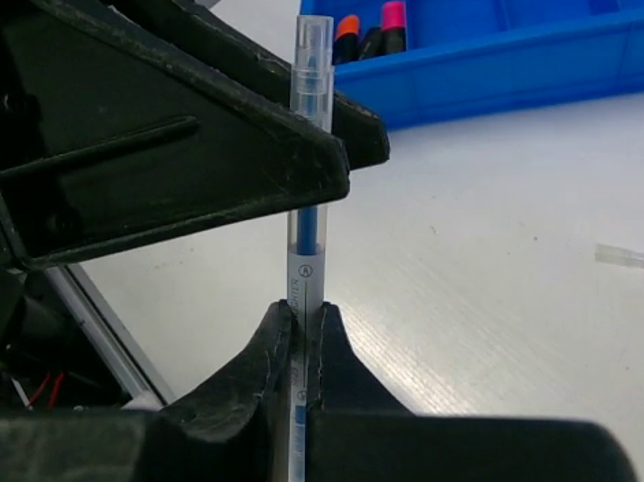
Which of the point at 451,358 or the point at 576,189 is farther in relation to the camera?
the point at 576,189

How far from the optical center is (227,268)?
46.9cm

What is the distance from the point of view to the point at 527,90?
44.3cm

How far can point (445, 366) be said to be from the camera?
0.374m

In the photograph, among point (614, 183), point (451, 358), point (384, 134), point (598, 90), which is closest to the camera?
point (384, 134)

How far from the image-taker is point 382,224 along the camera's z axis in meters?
0.446

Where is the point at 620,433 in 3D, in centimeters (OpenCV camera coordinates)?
(18.3, 11.8, 32.3)

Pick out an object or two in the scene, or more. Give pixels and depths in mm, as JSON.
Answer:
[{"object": "blue core", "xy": [308, 231], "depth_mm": 131}, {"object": "orange-capped", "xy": [346, 34], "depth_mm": 535}, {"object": "pink-capped highlighter", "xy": [394, 25], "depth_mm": 510}]

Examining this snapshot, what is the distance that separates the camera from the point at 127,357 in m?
0.454

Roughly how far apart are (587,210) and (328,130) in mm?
338

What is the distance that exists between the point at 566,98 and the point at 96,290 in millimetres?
451

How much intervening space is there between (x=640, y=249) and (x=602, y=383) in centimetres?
10.3

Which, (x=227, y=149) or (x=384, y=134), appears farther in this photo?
(x=384, y=134)

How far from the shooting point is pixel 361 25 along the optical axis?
56.3 cm

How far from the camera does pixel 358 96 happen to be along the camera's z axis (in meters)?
0.454

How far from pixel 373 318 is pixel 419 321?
0.034 m

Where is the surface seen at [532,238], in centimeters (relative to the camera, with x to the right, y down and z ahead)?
(15.9, -0.2, 40.2)

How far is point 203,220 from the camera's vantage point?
12.6cm
